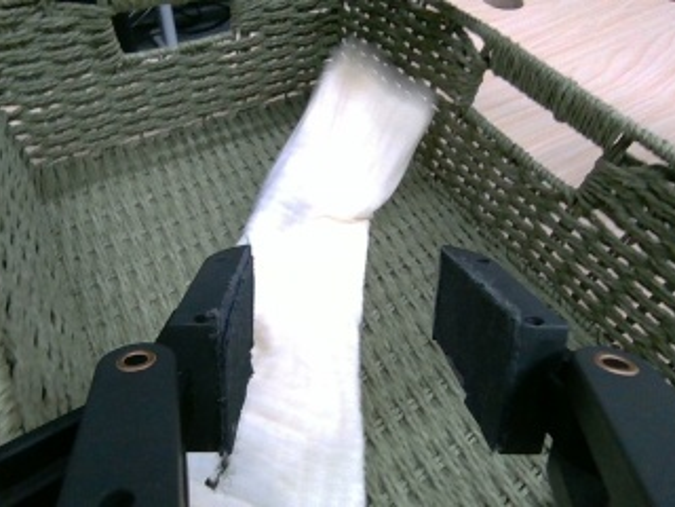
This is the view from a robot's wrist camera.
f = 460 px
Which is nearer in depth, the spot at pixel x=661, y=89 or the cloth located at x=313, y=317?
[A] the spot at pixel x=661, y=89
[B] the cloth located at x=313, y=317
B

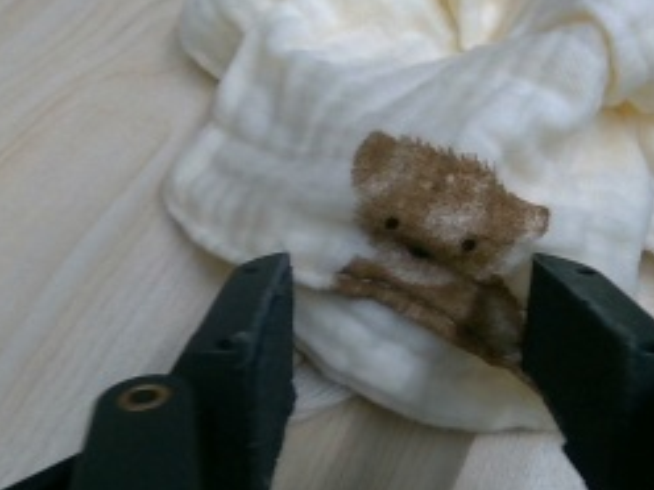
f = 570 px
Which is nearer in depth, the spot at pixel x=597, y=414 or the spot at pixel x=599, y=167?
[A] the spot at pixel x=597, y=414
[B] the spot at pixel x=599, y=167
A

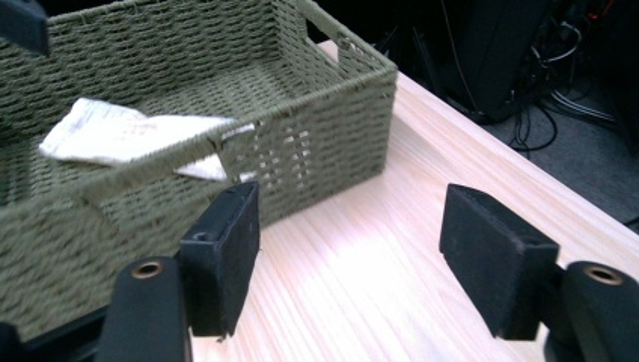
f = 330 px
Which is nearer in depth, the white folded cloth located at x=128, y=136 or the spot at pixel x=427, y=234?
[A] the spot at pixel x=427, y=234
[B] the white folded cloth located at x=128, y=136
A

